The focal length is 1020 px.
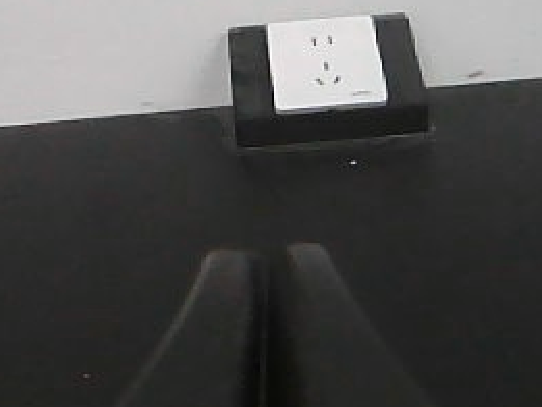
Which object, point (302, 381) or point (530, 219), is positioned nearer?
point (302, 381)

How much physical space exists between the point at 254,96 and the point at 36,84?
0.627 feet

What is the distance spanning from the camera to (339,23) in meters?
0.792

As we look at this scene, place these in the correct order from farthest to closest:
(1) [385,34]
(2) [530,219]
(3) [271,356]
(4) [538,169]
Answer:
(1) [385,34] > (4) [538,169] > (2) [530,219] > (3) [271,356]

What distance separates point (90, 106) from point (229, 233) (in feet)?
0.791

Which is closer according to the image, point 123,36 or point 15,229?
point 15,229

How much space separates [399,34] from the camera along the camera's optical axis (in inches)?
31.23

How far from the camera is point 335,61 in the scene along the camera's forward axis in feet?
2.540

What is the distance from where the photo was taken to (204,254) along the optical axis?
63.4cm

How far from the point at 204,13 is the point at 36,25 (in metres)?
0.135

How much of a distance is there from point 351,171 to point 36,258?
8.74 inches

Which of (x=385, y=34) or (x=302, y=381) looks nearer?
(x=302, y=381)

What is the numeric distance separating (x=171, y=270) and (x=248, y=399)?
53.0 cm

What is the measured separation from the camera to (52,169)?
2.481 ft

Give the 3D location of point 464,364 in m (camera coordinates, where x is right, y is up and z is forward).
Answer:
(0.095, -0.078, 0.519)

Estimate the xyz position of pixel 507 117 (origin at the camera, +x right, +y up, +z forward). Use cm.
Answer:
(18.1, 6.6, 78.0)

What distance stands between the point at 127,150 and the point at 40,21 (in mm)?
131

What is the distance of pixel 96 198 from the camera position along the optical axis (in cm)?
71.0

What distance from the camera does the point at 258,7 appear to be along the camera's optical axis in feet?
2.648

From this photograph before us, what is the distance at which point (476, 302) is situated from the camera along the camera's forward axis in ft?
1.860

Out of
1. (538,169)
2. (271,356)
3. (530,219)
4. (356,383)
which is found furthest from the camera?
(538,169)

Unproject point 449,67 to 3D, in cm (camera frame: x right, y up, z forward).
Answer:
(14.8, 11.2, 84.0)

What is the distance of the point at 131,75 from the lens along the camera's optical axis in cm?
82.9
